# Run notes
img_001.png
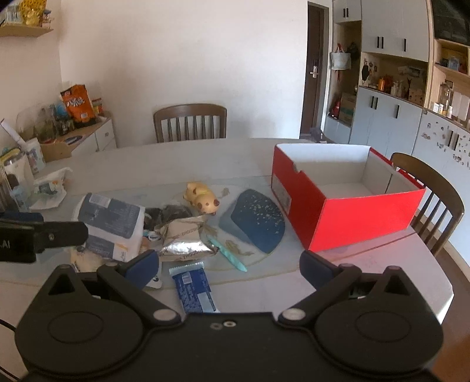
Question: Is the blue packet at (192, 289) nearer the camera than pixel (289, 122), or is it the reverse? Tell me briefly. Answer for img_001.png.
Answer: The blue packet at (192, 289), I think.

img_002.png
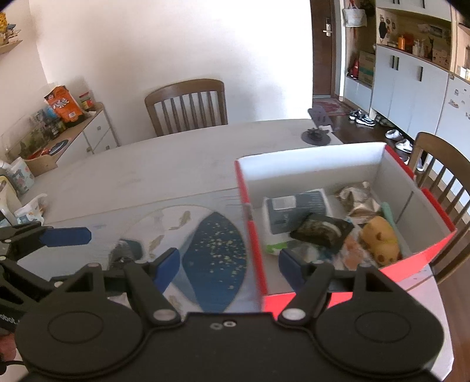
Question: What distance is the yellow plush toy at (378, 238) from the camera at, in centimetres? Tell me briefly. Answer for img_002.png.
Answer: 24.7 centimeters or so.

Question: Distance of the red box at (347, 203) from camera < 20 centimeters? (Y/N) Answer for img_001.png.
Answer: N

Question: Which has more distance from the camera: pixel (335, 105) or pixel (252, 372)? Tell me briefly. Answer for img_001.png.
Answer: The farther one is pixel (335, 105).

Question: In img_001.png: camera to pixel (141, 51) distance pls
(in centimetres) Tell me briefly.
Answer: It's about 100.5 centimeters away.

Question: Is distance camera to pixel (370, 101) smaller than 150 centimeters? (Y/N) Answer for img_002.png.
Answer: N

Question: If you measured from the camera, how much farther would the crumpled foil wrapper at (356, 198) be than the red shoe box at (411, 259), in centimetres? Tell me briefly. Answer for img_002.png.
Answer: Estimated 14.3 centimeters.

